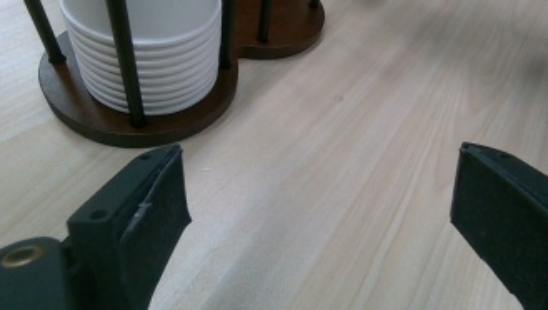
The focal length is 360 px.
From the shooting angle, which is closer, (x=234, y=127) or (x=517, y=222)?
(x=517, y=222)

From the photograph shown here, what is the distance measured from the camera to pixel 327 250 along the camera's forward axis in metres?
0.170

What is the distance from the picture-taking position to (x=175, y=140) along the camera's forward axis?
7.51 inches

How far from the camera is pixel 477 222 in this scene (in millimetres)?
85

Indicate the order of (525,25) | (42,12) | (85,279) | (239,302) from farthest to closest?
(525,25) → (42,12) → (239,302) → (85,279)

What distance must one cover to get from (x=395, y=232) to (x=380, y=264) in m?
0.020

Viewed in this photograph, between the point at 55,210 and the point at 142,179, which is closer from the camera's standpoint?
the point at 142,179

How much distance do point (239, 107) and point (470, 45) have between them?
215 millimetres

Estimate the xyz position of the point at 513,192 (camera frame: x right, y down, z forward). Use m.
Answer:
(0.049, 0.008, 0.072)

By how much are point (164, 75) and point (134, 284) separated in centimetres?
11.8

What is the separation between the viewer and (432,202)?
0.196 metres

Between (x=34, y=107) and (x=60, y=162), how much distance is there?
41mm

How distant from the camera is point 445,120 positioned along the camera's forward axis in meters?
0.236

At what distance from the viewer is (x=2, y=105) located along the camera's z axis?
0.189m

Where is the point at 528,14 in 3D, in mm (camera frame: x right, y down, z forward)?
(258, -143, 350)

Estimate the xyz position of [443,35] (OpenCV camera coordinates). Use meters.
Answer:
(0.145, -0.102, 0.300)

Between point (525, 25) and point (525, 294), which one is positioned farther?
point (525, 25)

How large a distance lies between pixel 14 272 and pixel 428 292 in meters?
0.162

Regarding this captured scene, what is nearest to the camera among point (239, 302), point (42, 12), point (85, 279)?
point (85, 279)

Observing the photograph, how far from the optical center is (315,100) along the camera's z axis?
0.228 metres

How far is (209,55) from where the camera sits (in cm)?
18.1

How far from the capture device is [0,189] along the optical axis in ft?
0.536
